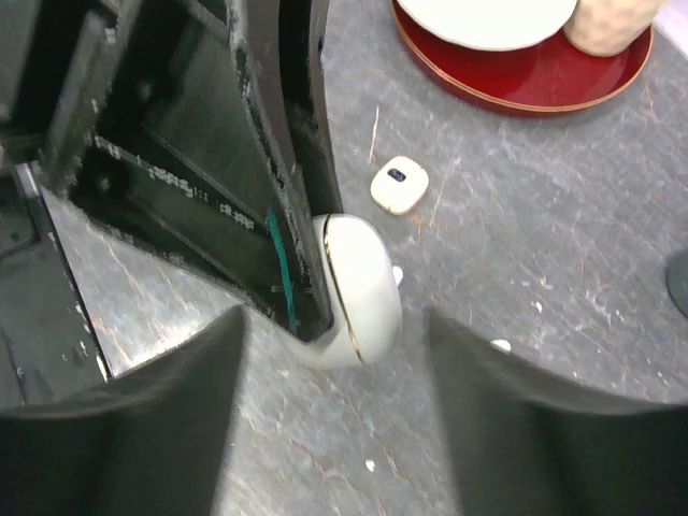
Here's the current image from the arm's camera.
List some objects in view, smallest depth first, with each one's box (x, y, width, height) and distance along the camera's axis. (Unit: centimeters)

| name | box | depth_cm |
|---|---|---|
| dark gray round object | [666, 249, 22, 68] | 38.3 |
| small white square device | [371, 156, 58, 59] | 38.6 |
| beige textured cup | [563, 0, 105, 56] | 44.8 |
| white plate | [398, 0, 178, 51] | 46.1 |
| red round tray | [392, 0, 262, 117] | 46.5 |

